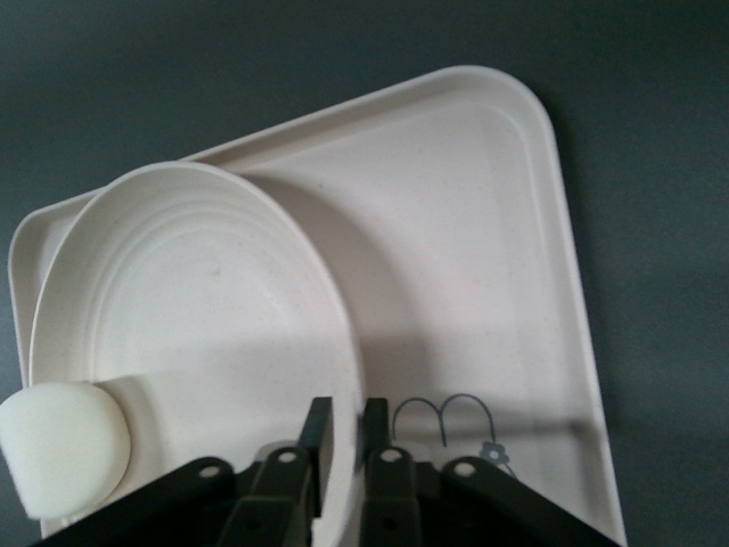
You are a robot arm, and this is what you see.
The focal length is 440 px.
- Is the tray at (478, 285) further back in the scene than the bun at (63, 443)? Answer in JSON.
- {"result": false}
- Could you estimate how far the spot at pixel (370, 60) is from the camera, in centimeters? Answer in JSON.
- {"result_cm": 18.7}
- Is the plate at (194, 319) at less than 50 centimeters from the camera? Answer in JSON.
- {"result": true}
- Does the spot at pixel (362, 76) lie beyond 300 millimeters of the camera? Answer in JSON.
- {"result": false}
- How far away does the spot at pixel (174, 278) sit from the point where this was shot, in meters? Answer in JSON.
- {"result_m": 0.219}
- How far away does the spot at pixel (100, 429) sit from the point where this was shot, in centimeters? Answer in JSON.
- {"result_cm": 21.4}
